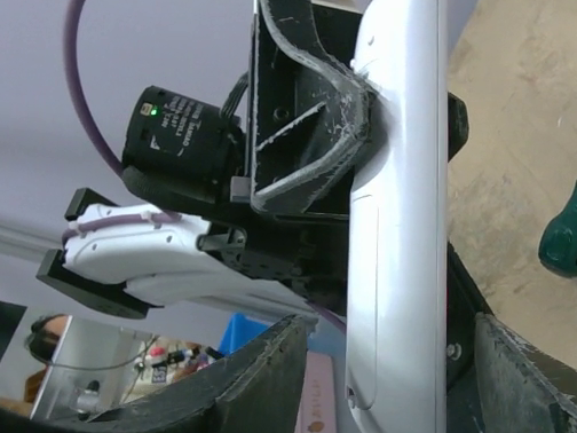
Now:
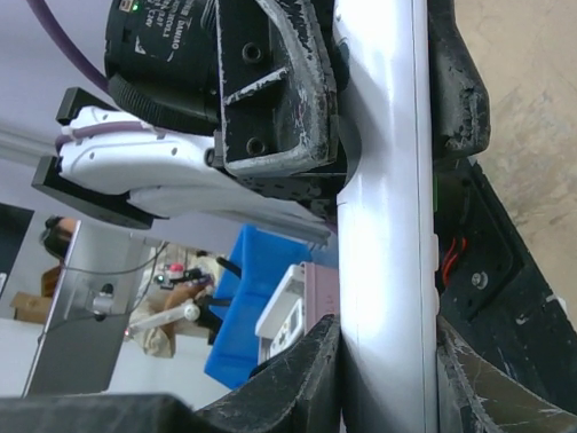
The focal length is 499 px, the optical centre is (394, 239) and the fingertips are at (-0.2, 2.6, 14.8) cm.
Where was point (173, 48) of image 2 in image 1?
[183, 145]
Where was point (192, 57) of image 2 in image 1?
[199, 153]
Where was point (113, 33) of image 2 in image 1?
[133, 132]
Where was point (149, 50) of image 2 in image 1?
[162, 146]
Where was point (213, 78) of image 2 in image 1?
[216, 169]
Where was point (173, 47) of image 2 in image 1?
[184, 144]
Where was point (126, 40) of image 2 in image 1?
[143, 138]
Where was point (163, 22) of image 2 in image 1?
[176, 124]
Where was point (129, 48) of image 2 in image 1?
[146, 144]
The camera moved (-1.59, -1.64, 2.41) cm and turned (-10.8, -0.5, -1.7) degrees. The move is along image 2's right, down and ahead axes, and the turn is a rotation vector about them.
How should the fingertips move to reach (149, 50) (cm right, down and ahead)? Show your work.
Same point in image 1: (162, 146)
Lens distortion: too large to triangulate
Estimated depth ≈ 22.4 cm
Right of the camera ≈ -11.1 cm
Down from the camera ≈ -8.6 cm
Offset = (right, down, depth) - fingertips = (-11.1, -8.6, 22.4) - (-0.2, 2.6, 14.8) = (-10.9, -11.2, 7.6) cm
Between the fingers? no
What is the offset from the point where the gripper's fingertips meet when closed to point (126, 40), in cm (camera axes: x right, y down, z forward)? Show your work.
Same point in image 1: (143, 138)
Lens distortion: too large to triangulate
Estimated depth ≈ 22.2 cm
Right of the camera ≈ -12.1 cm
Down from the camera ≈ -9.0 cm
Offset = (right, down, depth) - fingertips = (-12.1, -9.0, 22.2) - (-0.2, 2.6, 14.8) = (-11.9, -11.6, 7.4) cm
Between the fingers? no
